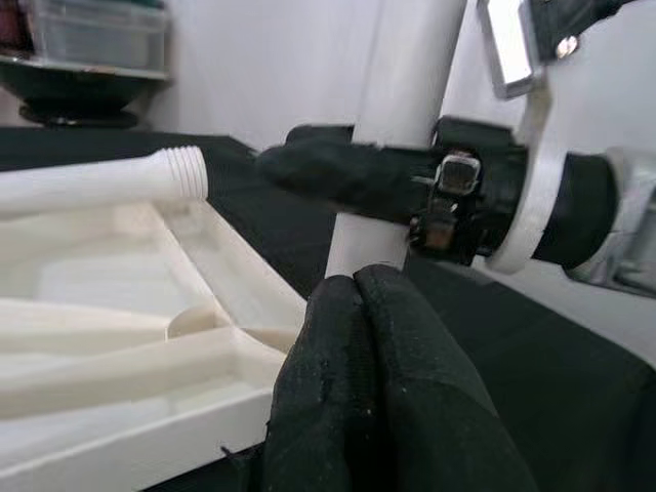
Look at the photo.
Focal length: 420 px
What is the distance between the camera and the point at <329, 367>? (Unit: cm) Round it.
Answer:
Looks like 6 cm.
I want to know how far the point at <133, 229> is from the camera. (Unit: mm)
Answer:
The point at <133, 229> sits about 363 mm away.
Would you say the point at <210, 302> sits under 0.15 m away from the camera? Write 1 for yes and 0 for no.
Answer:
0
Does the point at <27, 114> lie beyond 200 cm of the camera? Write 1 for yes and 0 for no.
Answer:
0
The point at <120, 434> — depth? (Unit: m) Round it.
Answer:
I'd estimate 0.15 m.
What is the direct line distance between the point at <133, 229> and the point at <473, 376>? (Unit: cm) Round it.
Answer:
Estimated: 36 cm.
